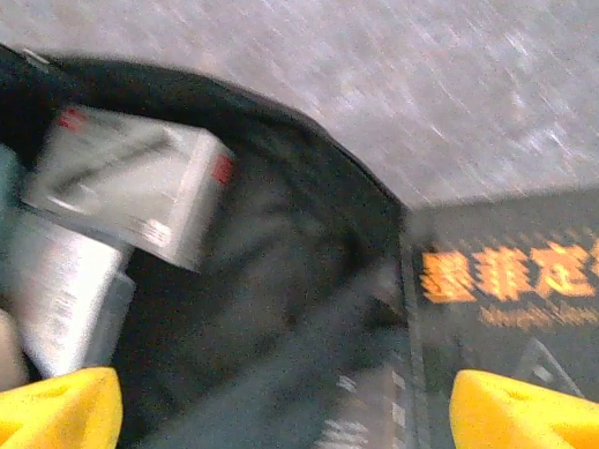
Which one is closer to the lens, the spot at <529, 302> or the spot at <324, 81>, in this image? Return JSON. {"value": "spot at <529, 302>"}
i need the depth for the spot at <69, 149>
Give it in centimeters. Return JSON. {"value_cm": 30.5}
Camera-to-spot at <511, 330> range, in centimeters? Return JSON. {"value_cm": 25.8}
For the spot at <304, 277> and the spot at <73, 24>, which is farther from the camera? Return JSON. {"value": "spot at <73, 24>"}
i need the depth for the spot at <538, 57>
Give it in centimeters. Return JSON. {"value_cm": 29.9}
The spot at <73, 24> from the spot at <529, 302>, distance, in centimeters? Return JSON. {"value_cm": 47.1}
